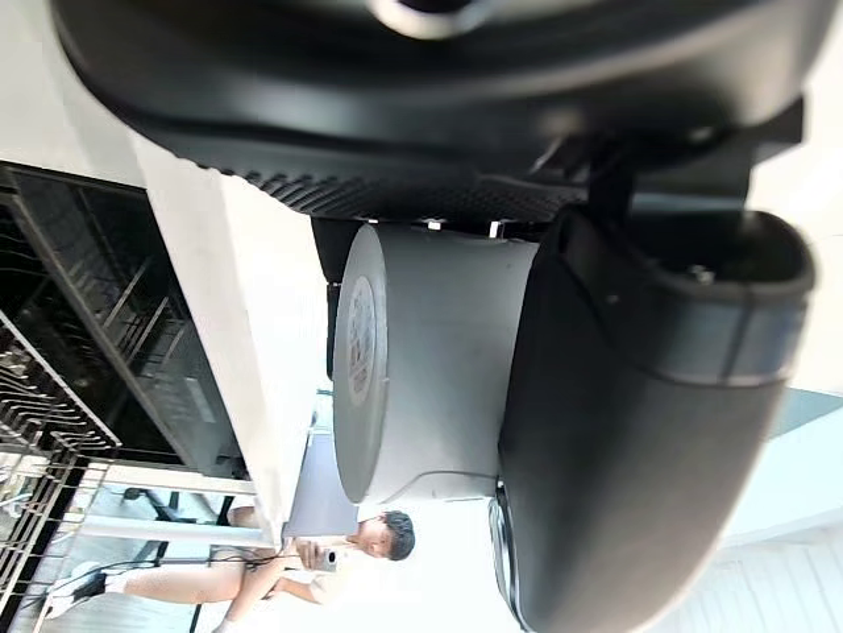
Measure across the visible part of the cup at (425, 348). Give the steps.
Physical size ~ 5.4 cm
Endpoints: (404, 494), (443, 232)
Size in the image = sqrt((443 - 404)**2 + (494 - 232)**2) = 265 px
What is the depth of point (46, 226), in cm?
27.0
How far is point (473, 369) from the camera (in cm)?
7.3
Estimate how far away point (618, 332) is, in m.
0.045
